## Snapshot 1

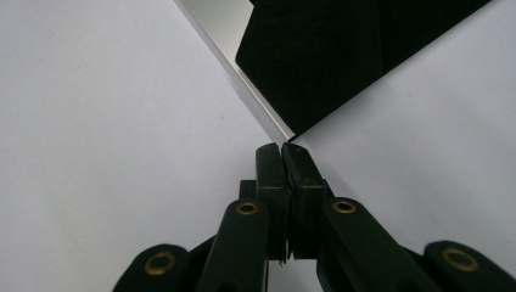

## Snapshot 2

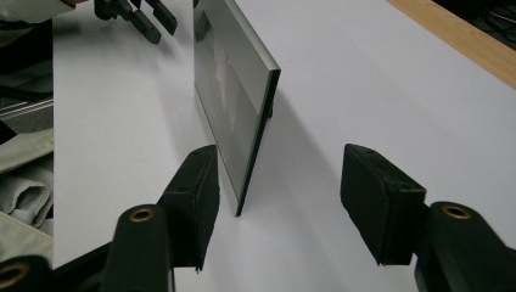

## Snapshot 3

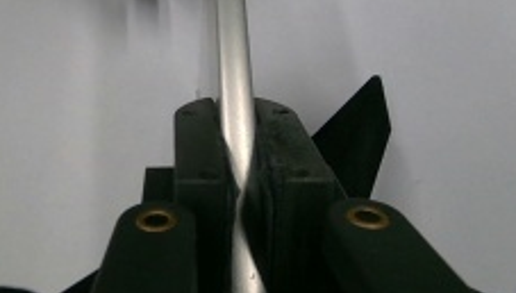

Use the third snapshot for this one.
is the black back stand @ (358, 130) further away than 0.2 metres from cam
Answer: Yes.
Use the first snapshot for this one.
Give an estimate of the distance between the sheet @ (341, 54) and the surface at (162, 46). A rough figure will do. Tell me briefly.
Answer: approx 0.10 metres
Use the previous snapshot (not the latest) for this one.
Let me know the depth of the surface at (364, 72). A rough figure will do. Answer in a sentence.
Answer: That's 0.33 metres.
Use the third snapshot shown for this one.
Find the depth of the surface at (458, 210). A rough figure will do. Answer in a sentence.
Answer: The depth is 0.25 metres.
